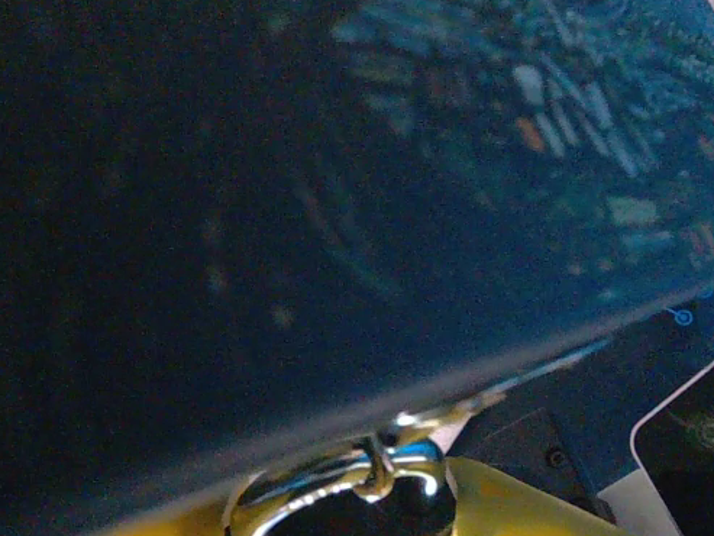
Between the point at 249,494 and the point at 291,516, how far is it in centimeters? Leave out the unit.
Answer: 0.7
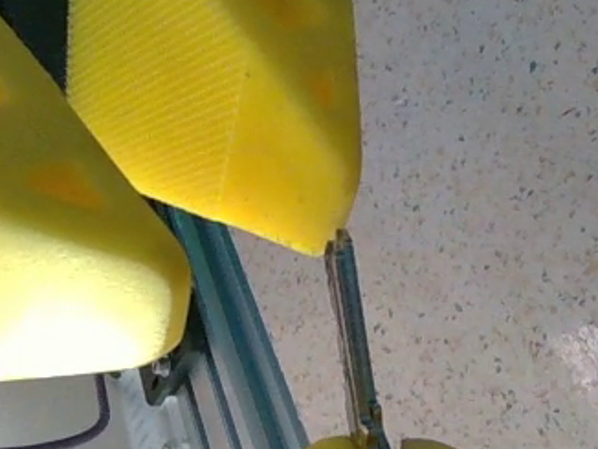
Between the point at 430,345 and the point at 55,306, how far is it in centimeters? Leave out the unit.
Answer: 22.4
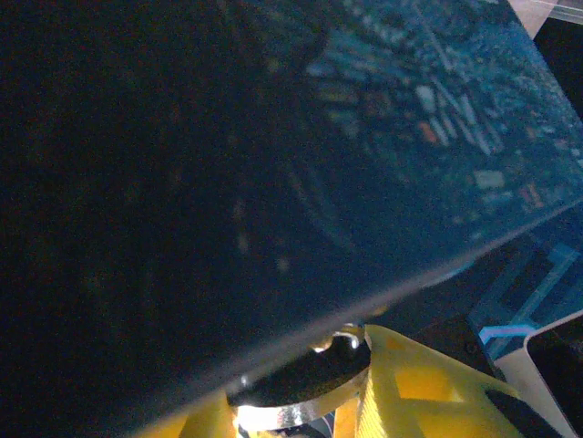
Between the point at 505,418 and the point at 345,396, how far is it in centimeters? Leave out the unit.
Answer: 2.5
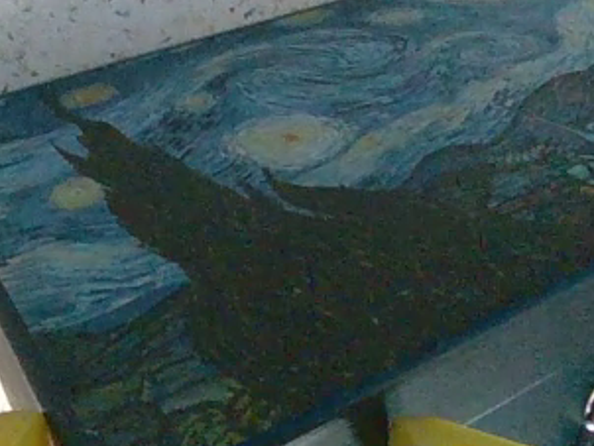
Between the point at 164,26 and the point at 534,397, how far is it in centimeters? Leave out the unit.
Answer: 13.2
